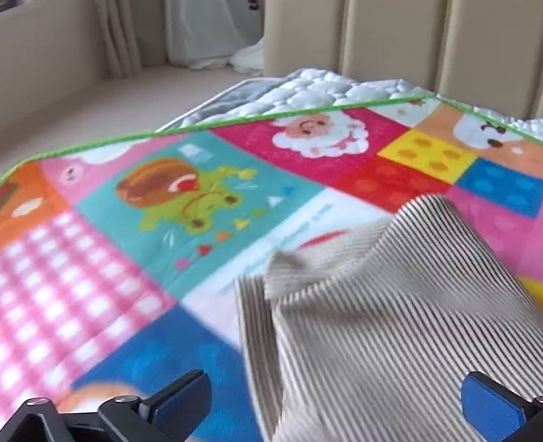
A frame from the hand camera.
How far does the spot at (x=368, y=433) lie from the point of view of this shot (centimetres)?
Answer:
~18.0 centimetres.
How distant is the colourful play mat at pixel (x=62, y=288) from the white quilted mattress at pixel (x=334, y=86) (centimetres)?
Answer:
~54.1 centimetres.
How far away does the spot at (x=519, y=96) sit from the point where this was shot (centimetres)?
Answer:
~59.6 centimetres.
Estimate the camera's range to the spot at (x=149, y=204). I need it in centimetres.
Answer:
~39.2 centimetres.
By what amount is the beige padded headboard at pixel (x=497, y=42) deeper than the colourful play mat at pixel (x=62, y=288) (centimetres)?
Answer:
~26.7 centimetres.
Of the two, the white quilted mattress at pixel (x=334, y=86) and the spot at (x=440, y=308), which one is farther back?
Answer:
The white quilted mattress at pixel (x=334, y=86).
